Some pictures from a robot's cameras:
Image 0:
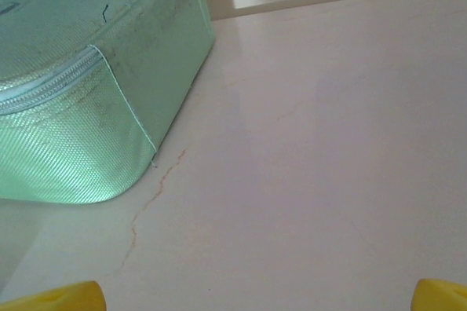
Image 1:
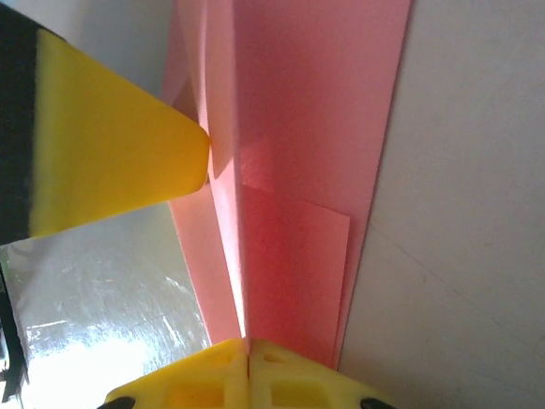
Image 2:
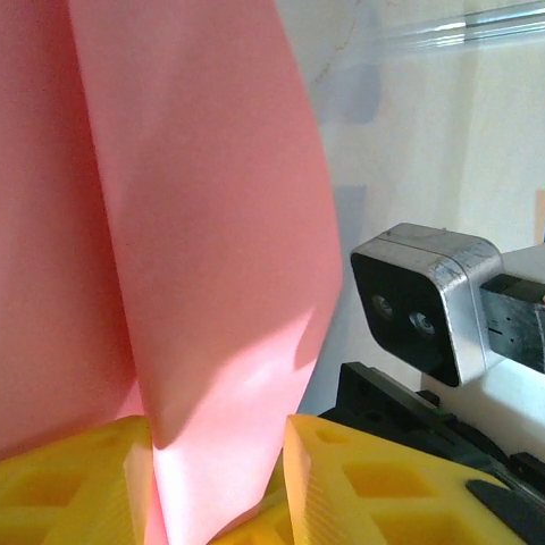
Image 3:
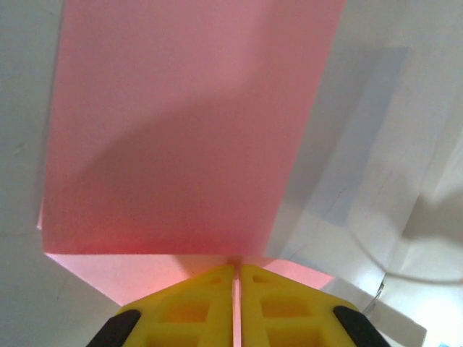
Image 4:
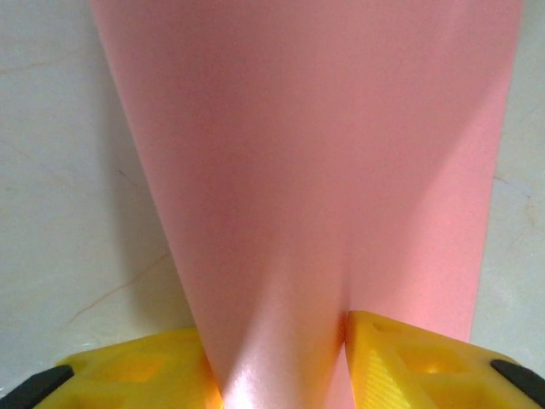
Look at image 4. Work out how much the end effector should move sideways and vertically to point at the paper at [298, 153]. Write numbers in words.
Right: zero centimetres, then up: five centimetres.

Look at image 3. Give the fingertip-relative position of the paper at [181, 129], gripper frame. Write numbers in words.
Left: two centimetres, then up: five centimetres, then forward: one centimetre.

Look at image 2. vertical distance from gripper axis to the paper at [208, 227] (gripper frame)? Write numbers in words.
Up: four centimetres.

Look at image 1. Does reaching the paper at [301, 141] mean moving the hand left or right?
Right.

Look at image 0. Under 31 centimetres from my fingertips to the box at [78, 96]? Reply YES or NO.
YES.

